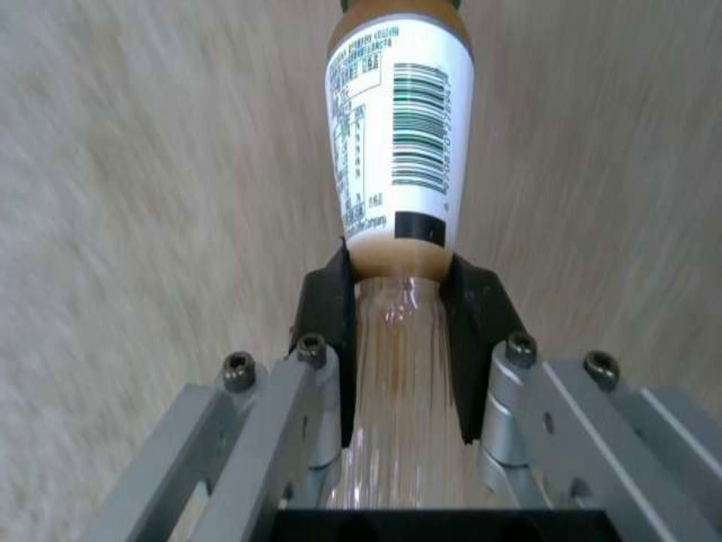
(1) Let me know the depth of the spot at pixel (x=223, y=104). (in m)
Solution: Approx. 0.248m
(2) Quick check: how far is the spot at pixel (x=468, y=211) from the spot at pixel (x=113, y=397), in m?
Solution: Approx. 0.226m
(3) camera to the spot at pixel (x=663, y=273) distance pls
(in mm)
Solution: Approx. 195mm
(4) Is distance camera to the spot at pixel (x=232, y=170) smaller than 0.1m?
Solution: No
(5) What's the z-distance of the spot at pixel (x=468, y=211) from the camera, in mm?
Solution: Approx. 204mm
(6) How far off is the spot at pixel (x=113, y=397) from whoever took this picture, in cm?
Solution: Approx. 22.0cm
